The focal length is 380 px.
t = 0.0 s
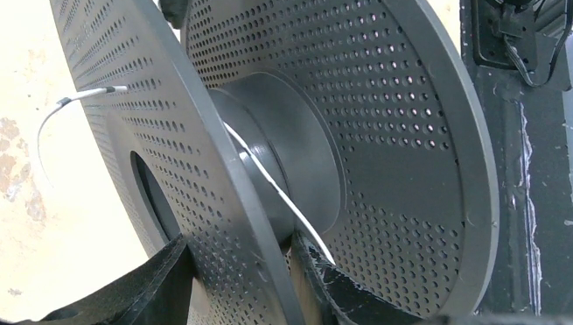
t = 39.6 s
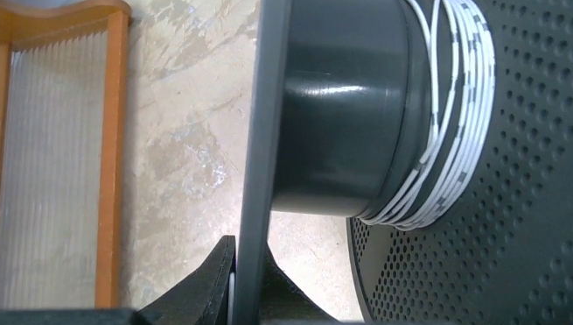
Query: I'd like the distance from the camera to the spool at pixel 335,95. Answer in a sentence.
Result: The z-distance from the camera to the spool at pixel 335,95 is 10.5 cm.
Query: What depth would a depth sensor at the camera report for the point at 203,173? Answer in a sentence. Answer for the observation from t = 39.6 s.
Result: The range from the camera to the point at 203,173 is 34.7 cm.
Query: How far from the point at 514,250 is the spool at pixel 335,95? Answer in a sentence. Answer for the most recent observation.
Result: The actual distance between the spool at pixel 335,95 and the point at 514,250 is close to 6.1 cm.
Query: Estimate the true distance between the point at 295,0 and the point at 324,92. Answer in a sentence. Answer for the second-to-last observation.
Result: The vector from the point at 295,0 to the point at 324,92 has a length of 3.2 cm.
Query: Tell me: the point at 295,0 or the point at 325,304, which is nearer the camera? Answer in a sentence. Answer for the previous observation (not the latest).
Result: For the point at 295,0 versus the point at 325,304, closer to the camera is the point at 325,304.
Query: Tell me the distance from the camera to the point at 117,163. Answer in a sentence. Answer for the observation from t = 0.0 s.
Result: The camera sees the point at 117,163 at a depth of 16.4 cm.
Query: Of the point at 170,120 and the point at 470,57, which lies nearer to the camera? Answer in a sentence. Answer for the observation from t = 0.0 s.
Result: Checking the point at 170,120 against the point at 470,57, the one with less depth is the point at 170,120.
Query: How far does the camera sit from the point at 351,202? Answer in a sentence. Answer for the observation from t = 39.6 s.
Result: Along the camera's viewing axis, the point at 351,202 is 12.1 cm out.
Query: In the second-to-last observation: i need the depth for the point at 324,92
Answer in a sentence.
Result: Seen from the camera, the point at 324,92 lies at a depth of 13.6 cm.
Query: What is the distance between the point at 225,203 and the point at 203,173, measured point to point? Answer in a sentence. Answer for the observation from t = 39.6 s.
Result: The estimated distance from the point at 203,173 to the point at 225,203 is 3.8 cm.
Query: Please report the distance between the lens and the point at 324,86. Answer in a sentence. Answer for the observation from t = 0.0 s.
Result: The distance between the camera and the point at 324,86 comes out to 13.4 cm.
